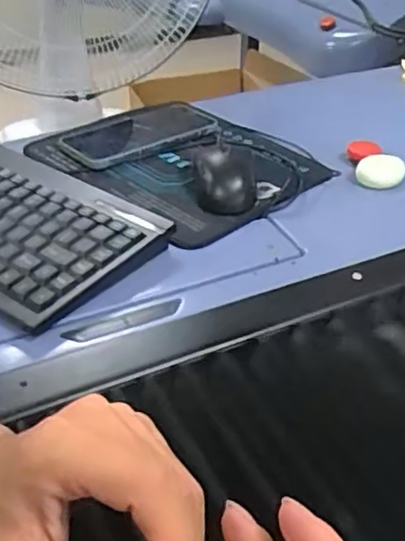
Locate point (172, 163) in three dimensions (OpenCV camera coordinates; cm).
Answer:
(-3.0, -10.8, 64.8)

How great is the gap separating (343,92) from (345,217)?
0.986ft

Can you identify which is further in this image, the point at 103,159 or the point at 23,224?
the point at 103,159

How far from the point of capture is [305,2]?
1730 millimetres

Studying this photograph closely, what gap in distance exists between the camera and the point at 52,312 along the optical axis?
0.446 m

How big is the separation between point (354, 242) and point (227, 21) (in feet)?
5.078

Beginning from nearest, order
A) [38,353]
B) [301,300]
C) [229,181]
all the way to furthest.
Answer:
[38,353] → [301,300] → [229,181]

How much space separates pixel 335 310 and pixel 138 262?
154 millimetres

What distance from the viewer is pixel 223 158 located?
59.5 centimetres

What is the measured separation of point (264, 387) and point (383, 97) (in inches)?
20.33

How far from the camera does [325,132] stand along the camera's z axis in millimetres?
749

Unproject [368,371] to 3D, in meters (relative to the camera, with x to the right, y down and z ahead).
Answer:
(0.114, 0.069, 0.437)

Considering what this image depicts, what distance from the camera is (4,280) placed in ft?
1.529

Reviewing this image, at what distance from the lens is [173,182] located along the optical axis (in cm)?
62.1

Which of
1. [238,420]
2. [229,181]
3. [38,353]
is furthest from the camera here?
[229,181]

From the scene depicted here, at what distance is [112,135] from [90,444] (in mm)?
483

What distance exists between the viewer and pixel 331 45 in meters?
1.547

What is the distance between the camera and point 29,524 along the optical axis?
0.243m

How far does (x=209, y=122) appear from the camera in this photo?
71.0 cm

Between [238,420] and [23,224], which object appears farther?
[23,224]

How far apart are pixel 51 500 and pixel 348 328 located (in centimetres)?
28.4

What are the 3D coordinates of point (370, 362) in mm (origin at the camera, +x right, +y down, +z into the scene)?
(118, 64, 444)

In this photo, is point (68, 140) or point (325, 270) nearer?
point (325, 270)
